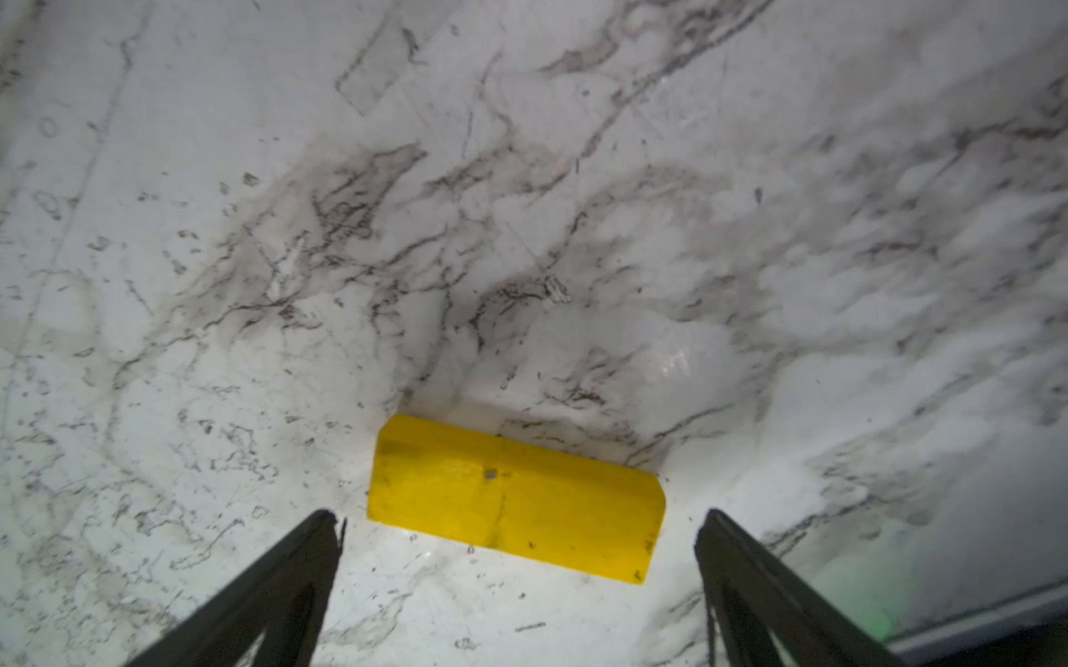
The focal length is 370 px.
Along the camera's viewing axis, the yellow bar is 11.5 cm out.
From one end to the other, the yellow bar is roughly 9.0 cm.
